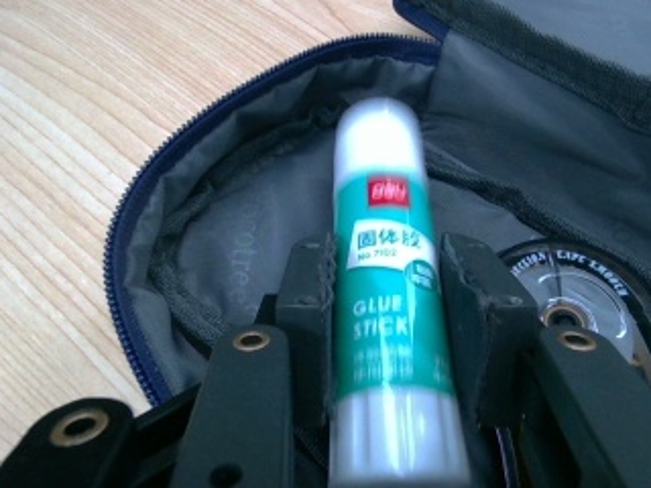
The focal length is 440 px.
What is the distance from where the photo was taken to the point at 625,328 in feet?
0.333

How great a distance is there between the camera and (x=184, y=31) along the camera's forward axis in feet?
0.685

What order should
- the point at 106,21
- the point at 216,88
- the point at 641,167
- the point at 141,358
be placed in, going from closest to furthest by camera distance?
the point at 141,358
the point at 641,167
the point at 216,88
the point at 106,21

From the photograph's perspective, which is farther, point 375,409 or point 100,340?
point 100,340

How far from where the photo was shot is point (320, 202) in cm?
14.1

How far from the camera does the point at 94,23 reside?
0.221 metres

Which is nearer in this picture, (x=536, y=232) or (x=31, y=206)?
(x=536, y=232)

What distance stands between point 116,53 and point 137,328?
160 millimetres

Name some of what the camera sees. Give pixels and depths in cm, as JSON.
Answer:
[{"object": "glue stick", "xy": [387, 306], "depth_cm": 8.5}, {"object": "round tape roll", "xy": [588, 299], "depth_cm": 10.6}]

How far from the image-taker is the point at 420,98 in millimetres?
147

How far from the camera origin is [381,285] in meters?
0.088

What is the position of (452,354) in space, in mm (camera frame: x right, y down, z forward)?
(25, 22, 85)

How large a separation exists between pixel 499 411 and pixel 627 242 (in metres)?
0.076

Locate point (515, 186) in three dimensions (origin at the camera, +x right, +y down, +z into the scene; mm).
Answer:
(60, -18, 135)

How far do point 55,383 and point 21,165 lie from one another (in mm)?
94

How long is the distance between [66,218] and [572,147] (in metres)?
0.172

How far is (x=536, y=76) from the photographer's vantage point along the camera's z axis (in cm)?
11.9

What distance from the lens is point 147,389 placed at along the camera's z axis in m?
0.079
